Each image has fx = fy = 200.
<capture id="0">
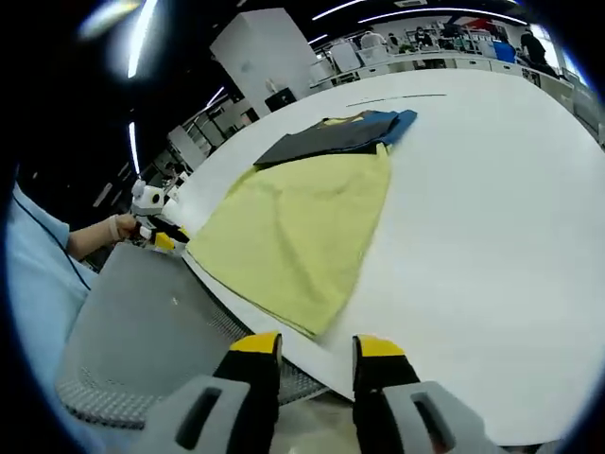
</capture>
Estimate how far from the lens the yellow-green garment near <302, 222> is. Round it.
The camera is 21 centimetres from the yellow-green garment near <302, 222>.
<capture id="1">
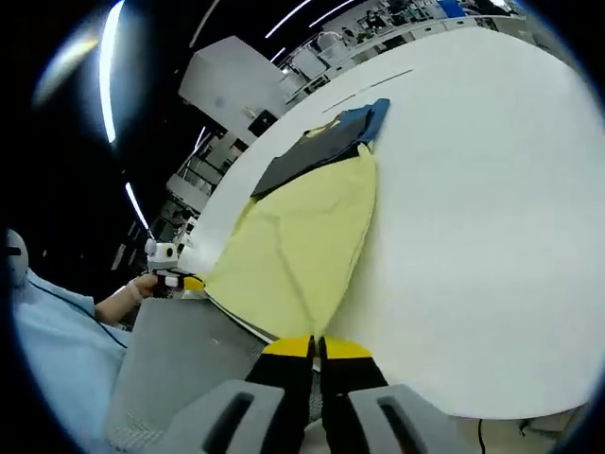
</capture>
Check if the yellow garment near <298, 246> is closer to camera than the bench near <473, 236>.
no
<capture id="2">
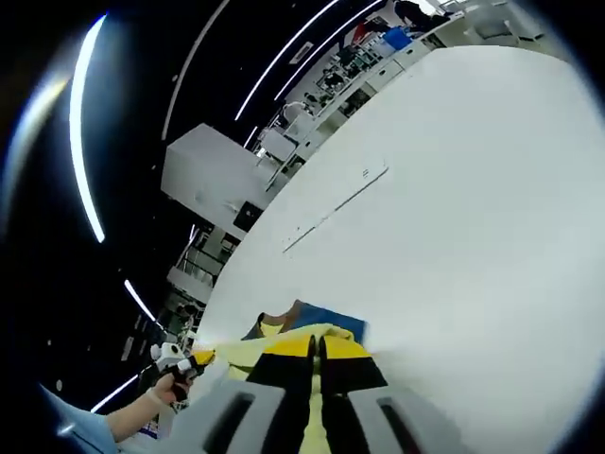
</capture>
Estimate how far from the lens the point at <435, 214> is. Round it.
It's roughly 16 centimetres from the lens.
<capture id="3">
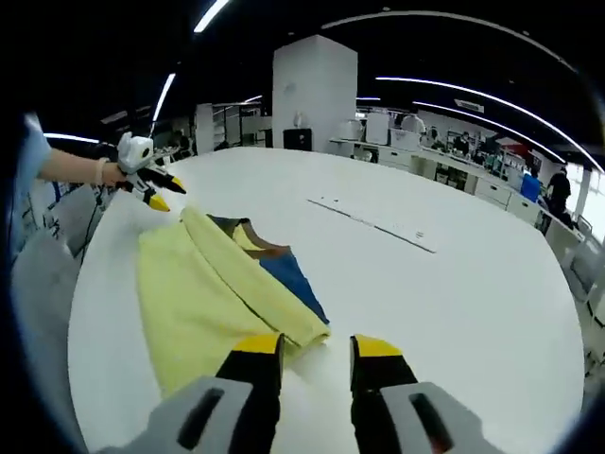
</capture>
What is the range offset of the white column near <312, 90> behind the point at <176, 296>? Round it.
Estimated 190 centimetres.
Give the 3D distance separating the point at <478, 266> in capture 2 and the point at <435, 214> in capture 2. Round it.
Estimated: 7 centimetres.
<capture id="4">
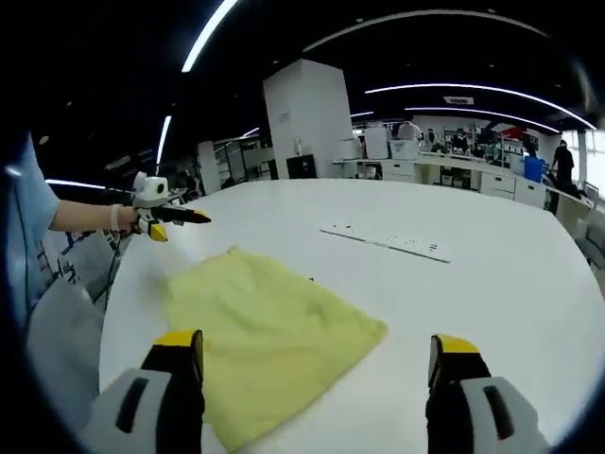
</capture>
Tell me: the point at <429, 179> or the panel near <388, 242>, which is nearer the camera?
It looks like the panel near <388, 242> is nearer.
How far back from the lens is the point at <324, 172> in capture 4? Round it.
Its depth is about 266 centimetres.
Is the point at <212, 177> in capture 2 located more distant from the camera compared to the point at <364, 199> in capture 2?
yes
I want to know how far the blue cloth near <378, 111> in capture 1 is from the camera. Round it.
The depth is 26 centimetres.
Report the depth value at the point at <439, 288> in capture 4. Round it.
It's roughly 23 centimetres from the lens.
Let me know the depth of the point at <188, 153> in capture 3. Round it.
Roughly 429 centimetres from the viewpoint.
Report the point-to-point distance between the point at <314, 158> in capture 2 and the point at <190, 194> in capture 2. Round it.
They're about 265 centimetres apart.
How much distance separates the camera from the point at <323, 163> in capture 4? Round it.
The depth is 262 centimetres.
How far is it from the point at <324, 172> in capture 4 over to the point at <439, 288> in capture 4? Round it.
The distance is about 264 centimetres.
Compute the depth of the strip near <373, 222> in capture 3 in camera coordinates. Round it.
About 36 centimetres.
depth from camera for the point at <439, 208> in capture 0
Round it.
15 centimetres from the camera.
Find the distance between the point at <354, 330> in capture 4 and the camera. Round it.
Depth: 20 centimetres.
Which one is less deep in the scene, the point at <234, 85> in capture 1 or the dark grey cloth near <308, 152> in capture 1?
The dark grey cloth near <308, 152> in capture 1, it seems.
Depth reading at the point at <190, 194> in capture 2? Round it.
It's roughly 262 centimetres from the lens.
